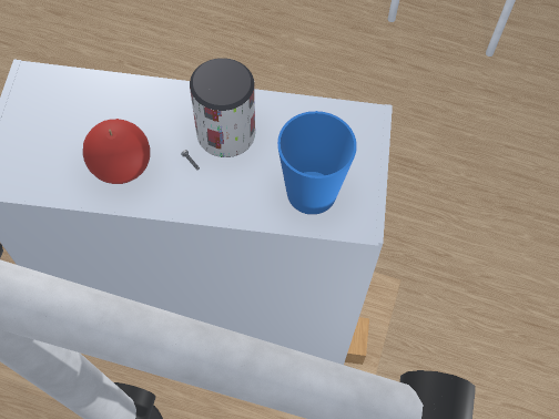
From the camera's point of view, which is nearer: the block at pixel (358, 343) or the cup at pixel (315, 155)? The cup
From the camera's point of view, which is nearer: point (52, 280) or point (399, 235)? Point (52, 280)
From the camera's point of view, which is nearer: the can at pixel (223, 106) or point (173, 273)? The can at pixel (223, 106)
From the camera's point of view, which is nearer: point (159, 415) or point (102, 152)? Point (102, 152)
From the camera's point of view, which is nearer: point (153, 399) or point (20, 183)? Point (20, 183)
Let me check the distance from the can at pixel (223, 106) to the cup at pixel (315, 155). Approximately 13.1 cm
